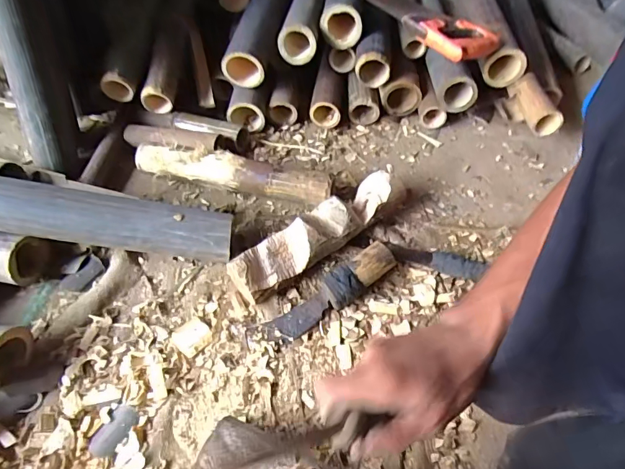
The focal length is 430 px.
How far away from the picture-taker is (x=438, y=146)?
81.3cm

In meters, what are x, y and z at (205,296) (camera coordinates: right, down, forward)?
(-0.153, 0.090, 0.621)

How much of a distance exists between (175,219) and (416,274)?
0.353m

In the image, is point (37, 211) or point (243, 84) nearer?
point (37, 211)

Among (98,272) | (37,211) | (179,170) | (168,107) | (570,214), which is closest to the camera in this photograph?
(570,214)

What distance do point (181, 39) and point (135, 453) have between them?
0.806 m

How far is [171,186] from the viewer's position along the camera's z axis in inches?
30.56

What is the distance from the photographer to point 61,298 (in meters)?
0.616

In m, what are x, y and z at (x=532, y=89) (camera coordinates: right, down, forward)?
(0.385, -0.254, 0.748)

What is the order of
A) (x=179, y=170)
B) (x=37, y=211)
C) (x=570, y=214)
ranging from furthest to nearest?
(x=179, y=170) > (x=37, y=211) > (x=570, y=214)

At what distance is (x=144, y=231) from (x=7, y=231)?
18.7 centimetres

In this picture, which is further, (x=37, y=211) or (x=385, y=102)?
(x=385, y=102)

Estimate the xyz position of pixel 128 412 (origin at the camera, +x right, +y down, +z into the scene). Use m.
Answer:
(-0.218, 0.211, 0.512)

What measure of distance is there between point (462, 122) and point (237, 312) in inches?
22.47

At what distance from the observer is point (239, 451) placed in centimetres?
43.7

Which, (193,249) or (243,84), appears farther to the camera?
(243,84)

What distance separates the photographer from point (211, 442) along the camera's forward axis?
1.438 feet

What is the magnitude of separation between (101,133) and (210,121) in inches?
10.86

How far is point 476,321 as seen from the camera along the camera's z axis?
36.4 centimetres

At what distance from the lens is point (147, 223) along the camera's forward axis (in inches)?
23.47

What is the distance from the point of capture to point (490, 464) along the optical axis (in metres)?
0.478

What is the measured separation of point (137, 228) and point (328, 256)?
272mm

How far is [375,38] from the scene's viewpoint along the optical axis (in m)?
0.794
